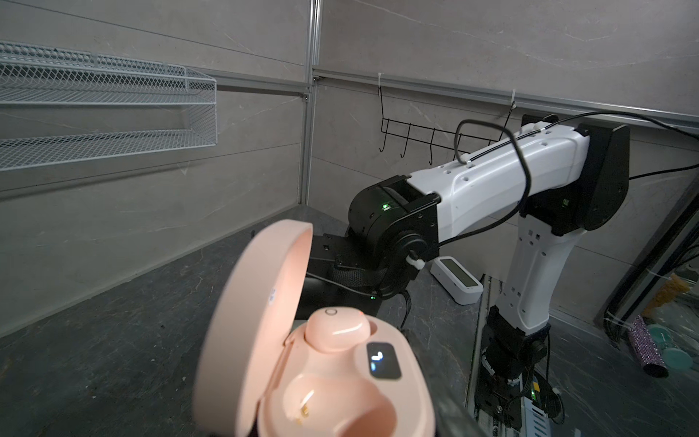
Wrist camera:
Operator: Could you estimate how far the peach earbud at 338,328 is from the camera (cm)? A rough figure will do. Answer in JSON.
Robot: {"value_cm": 8}
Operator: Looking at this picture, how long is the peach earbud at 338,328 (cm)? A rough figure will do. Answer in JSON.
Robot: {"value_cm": 2}
